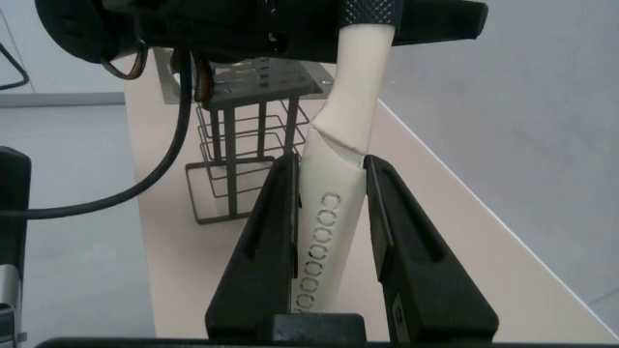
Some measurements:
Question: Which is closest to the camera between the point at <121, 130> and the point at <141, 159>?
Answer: point at <141, 159>

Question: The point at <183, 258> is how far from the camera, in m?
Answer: 0.420

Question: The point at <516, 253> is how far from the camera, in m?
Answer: 0.565

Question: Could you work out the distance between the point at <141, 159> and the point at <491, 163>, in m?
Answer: 0.629

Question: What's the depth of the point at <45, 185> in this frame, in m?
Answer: 1.357

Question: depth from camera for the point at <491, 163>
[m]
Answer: 0.605

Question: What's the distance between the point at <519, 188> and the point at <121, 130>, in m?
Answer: 1.757

